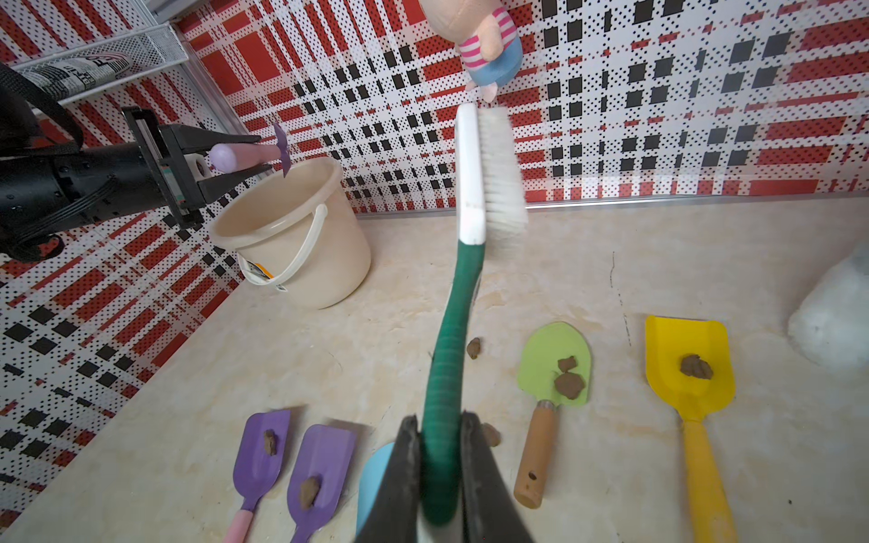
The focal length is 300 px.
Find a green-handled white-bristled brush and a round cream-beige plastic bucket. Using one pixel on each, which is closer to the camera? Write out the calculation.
Green-handled white-bristled brush: at (451, 305), depth ≈ 10.5 cm
Round cream-beige plastic bucket: at (320, 254), depth ≈ 45.9 cm
Depths: 10.5 < 45.9
Closer: green-handled white-bristled brush
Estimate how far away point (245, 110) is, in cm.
68.3
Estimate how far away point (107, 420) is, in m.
0.55
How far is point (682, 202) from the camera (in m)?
0.47
